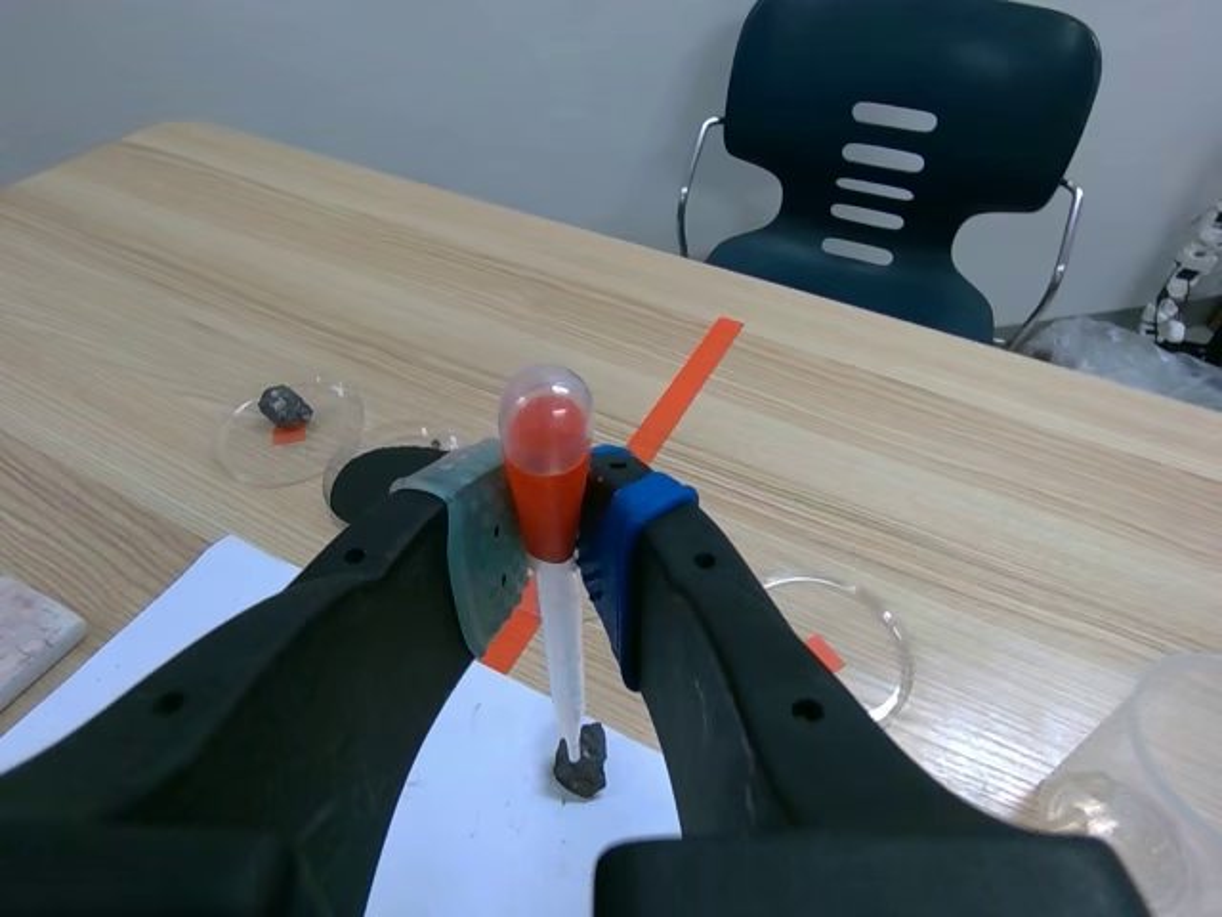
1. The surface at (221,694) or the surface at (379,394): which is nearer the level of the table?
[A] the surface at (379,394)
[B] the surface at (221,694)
A
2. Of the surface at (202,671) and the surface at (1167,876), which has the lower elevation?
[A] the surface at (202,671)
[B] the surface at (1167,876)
B
